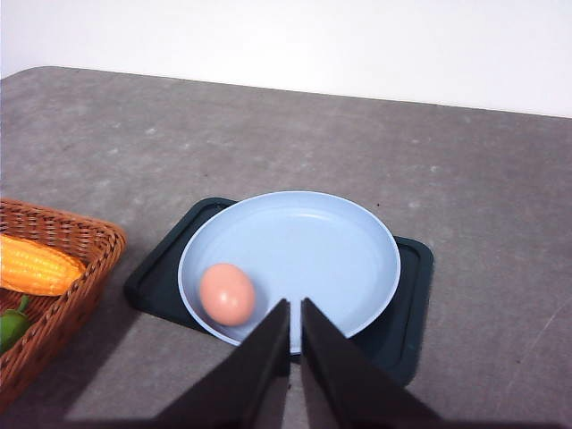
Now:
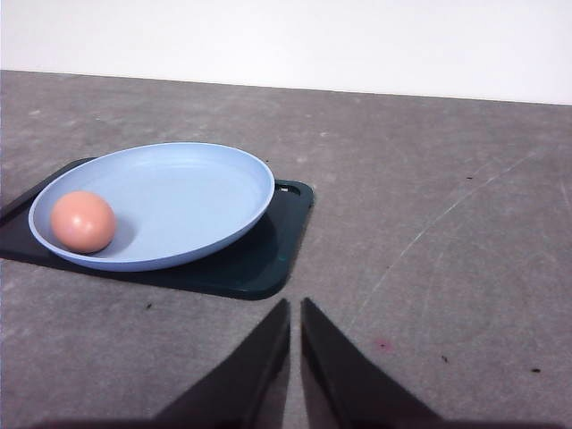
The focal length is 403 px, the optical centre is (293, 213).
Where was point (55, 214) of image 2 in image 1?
[204, 286]
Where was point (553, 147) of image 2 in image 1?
out of view
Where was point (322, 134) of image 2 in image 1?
[432, 169]
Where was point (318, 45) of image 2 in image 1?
[428, 57]
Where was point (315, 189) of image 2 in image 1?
[433, 249]
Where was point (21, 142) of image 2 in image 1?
[145, 170]
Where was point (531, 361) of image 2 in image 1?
out of view
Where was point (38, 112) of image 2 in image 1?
[154, 130]
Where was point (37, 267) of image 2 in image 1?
[185, 329]
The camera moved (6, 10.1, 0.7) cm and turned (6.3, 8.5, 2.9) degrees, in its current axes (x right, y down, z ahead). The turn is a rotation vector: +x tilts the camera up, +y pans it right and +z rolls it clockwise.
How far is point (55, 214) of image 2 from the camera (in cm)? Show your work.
In image 1: (204, 286)
Lens distortion: small
Without the rotation = (204, 286) rotated by (-6.3, -8.5, -2.9) degrees = (140, 344)
Parallax in y = 344 - 214 = 130 px
Pixels from centre = 344 - 213 = 131 px
Depth = (focal length * move down - pixels from centre * move ahead) / parallax = (403 * 10.1 - 131 * 0.7) / 130 = (4070.3 - 91.7) / 130 = 3978.6 / 130 = 30.6 cm
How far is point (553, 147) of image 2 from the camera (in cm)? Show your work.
In image 1: out of view, so can't triangulate
Estimated depth: about 51.6 cm
